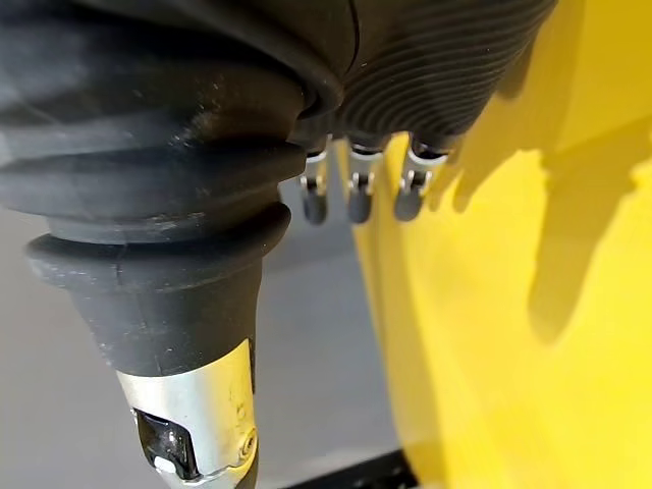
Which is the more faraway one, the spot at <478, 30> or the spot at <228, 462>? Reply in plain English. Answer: The spot at <228, 462> lies farther out.
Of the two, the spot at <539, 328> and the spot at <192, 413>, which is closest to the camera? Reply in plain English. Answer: The spot at <192, 413> is nearer the lens.
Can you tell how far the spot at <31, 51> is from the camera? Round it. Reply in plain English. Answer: Roughly 4 cm from the viewpoint.
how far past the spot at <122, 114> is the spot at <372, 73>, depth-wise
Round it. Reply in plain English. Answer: 3 cm farther.
